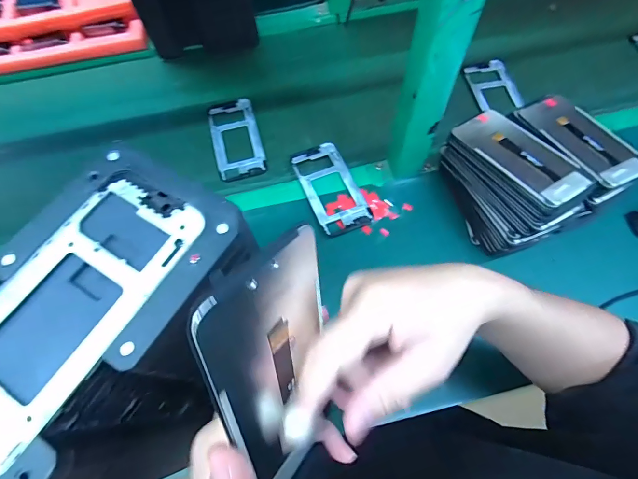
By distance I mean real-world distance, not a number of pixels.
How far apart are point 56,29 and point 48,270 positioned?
69.2cm

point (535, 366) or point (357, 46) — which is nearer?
point (535, 366)

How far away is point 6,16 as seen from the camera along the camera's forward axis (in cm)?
64.8

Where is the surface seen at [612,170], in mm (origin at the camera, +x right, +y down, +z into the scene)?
(352, -83, 426)

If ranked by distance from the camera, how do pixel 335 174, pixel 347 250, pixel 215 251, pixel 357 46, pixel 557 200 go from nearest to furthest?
pixel 215 251
pixel 557 200
pixel 347 250
pixel 335 174
pixel 357 46

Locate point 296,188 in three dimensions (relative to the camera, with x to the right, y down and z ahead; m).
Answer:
(-0.034, -0.077, 0.531)

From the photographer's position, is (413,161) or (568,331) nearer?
(568,331)

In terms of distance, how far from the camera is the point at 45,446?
16.1 cm

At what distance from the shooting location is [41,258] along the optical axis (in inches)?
7.93

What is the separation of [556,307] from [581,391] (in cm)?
8.5

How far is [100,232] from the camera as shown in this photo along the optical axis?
0.211 meters

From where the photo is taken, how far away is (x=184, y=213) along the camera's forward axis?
0.211 metres

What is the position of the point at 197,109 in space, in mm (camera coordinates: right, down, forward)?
(-243, -258, 706)

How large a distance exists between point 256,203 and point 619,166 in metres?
0.461

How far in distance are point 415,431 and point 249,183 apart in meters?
0.395

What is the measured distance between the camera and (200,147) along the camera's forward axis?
22.88 inches

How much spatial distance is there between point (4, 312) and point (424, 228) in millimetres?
446

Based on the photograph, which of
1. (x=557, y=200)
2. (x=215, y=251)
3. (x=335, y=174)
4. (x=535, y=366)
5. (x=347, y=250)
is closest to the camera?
(x=215, y=251)

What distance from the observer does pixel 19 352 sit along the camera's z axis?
0.609 feet

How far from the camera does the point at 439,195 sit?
0.519m

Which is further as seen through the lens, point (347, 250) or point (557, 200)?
point (347, 250)

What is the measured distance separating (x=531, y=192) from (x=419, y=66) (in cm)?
18.3

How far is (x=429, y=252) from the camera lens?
1.589 feet
